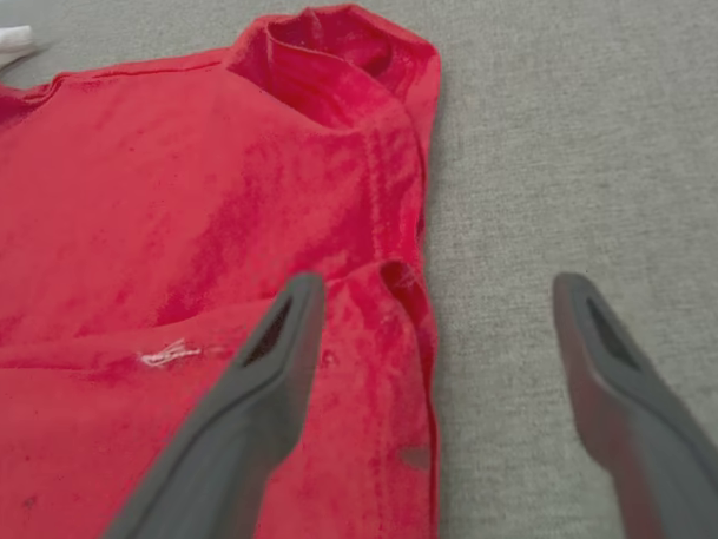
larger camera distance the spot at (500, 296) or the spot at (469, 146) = The spot at (469, 146).
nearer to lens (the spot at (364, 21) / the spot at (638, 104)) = The spot at (638, 104).
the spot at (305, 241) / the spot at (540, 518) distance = 112 mm.
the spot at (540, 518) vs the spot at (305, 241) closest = The spot at (540, 518).
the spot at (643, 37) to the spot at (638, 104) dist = 39 mm.
